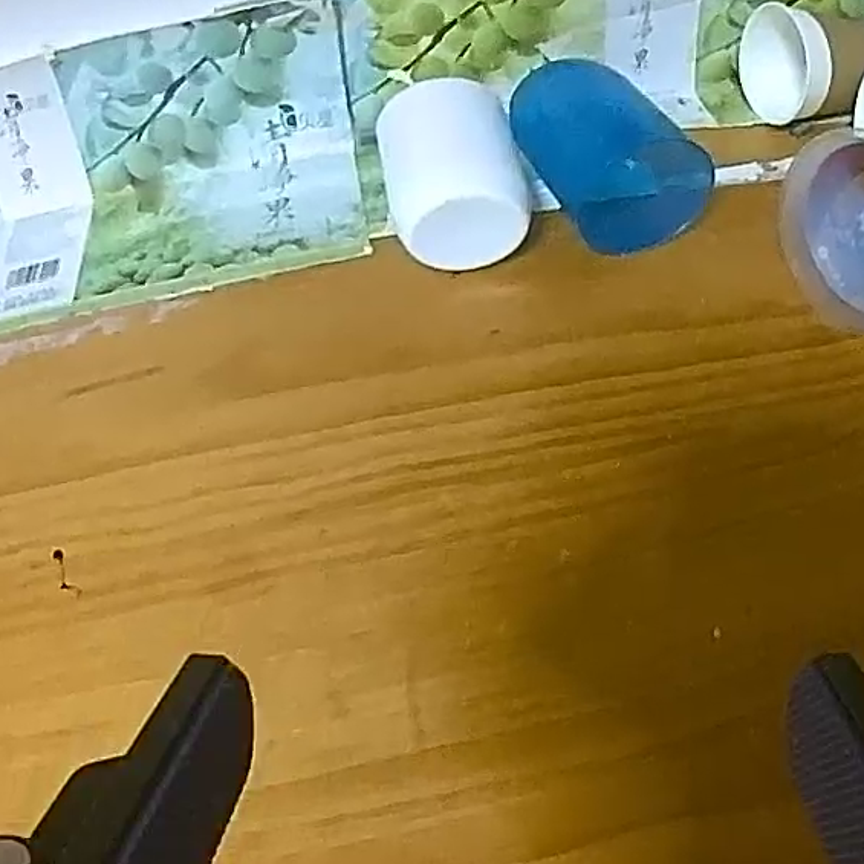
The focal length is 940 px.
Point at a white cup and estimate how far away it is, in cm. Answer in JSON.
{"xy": [461, 202], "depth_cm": 40.1}
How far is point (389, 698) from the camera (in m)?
0.29
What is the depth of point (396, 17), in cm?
47.0
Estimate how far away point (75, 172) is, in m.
0.48
